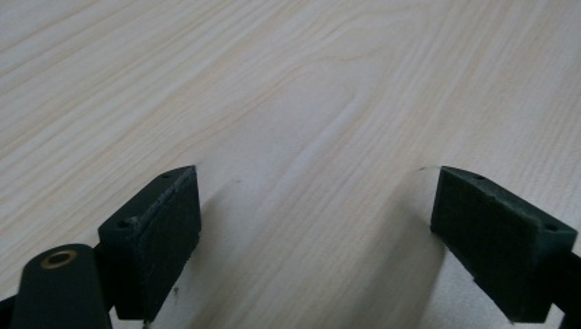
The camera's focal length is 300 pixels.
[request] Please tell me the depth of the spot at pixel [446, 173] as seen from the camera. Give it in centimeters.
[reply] 8.4
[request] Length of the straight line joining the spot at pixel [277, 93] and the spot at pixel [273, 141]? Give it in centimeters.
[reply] 2.3
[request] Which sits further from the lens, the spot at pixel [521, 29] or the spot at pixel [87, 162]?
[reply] spot at pixel [521, 29]
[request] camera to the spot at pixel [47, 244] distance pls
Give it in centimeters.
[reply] 10.0
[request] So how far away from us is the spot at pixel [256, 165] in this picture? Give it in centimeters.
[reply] 11.2
